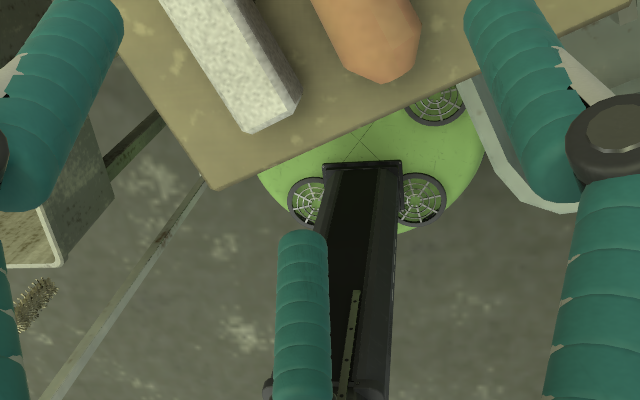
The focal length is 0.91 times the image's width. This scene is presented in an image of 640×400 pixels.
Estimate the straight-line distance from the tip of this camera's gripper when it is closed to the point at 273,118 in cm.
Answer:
11.0

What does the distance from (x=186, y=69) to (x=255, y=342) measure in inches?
68.41

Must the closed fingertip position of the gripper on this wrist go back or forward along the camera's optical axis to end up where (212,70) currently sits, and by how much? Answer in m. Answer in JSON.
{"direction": "forward", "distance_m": 0.101}

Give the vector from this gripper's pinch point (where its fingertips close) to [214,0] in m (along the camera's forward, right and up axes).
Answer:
(0.088, -0.034, 0.058)

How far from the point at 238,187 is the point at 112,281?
1.886 ft

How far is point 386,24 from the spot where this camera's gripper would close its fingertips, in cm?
9.6

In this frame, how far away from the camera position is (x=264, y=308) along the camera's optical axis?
1.834 metres

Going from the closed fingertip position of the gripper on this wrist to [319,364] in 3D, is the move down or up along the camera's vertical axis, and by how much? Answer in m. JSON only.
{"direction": "down", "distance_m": 0.054}

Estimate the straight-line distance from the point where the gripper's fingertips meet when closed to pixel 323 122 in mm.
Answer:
135

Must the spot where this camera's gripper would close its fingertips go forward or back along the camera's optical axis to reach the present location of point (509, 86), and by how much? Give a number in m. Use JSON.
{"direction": "back", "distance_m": 0.035}

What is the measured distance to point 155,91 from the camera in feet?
0.874

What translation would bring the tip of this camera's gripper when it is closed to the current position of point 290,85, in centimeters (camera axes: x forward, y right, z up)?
(11.0, -0.7, 3.1)

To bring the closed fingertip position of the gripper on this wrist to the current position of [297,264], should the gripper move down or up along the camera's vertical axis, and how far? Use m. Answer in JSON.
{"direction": "down", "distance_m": 0.033}

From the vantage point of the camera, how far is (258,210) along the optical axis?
5.447 ft

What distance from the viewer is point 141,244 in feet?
5.839

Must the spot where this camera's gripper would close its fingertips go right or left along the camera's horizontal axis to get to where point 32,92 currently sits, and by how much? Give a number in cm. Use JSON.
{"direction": "left", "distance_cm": 3.8}

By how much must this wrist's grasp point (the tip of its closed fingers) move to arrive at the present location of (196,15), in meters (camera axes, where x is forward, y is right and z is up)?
(0.091, -0.041, 0.054)

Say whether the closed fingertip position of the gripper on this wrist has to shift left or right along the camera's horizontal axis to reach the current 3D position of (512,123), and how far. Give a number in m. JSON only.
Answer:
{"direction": "right", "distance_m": 0.035}

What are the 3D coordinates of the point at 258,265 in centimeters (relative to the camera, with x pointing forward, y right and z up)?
(175.5, -18.4, -19.6)

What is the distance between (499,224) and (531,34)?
5.065ft
